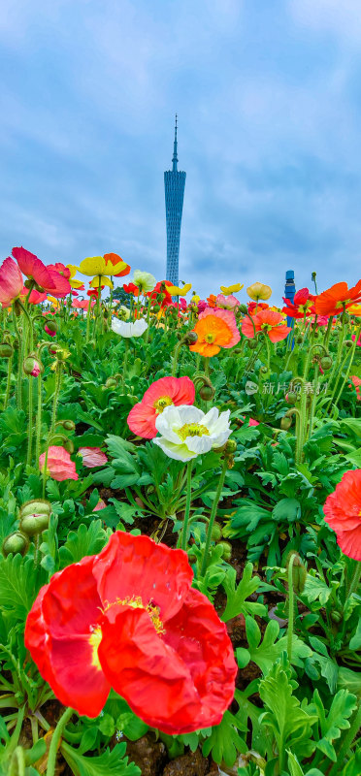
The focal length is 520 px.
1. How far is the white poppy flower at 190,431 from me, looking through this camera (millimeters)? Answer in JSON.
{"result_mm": 443}
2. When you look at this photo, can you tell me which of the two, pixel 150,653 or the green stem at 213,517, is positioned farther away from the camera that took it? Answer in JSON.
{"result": "green stem at 213,517"}
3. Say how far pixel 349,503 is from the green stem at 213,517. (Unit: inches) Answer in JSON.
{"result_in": 4.6}
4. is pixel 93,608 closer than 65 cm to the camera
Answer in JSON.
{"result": true}
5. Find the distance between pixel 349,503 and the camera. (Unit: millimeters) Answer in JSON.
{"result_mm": 394}
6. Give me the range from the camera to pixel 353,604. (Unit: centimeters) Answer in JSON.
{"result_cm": 46.7}
